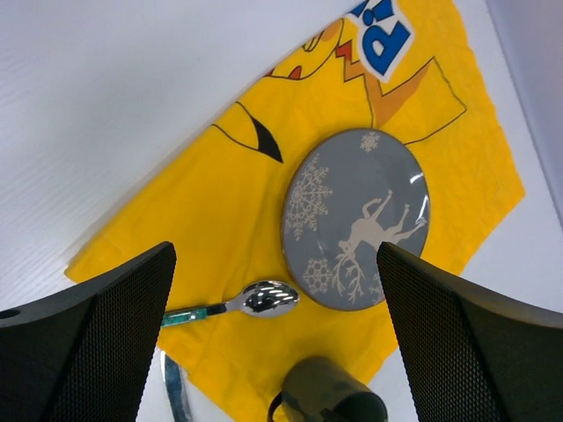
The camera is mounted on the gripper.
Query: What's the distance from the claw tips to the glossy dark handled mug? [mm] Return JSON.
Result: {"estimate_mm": 269}
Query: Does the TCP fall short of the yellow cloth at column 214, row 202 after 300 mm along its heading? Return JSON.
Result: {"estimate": false}
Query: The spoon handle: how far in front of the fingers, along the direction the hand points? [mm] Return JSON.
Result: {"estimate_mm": 55}
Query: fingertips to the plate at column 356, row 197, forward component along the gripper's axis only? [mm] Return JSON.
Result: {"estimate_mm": 194}
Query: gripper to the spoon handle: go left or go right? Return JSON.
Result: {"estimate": "left"}
